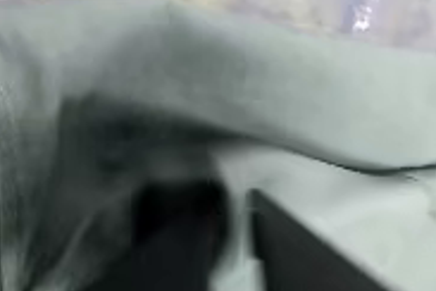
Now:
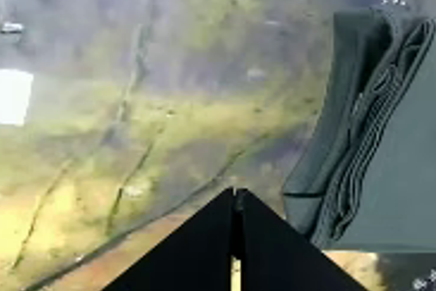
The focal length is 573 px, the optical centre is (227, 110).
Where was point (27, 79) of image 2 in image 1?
out of view
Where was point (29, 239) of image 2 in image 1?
out of view
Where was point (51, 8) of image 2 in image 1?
out of view
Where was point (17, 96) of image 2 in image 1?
out of view
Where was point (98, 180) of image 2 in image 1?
out of view
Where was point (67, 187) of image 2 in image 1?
out of view
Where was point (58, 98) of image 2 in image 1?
out of view
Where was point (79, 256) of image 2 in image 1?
out of view
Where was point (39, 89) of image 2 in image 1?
out of view
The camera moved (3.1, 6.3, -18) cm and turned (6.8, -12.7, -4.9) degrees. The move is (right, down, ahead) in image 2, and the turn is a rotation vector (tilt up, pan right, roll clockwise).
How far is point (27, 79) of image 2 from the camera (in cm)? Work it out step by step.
In image 1: out of view, so can't triangulate
Depth: about 38.0 cm
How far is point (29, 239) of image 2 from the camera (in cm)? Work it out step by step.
In image 1: out of view, so can't triangulate
Depth: about 40.4 cm
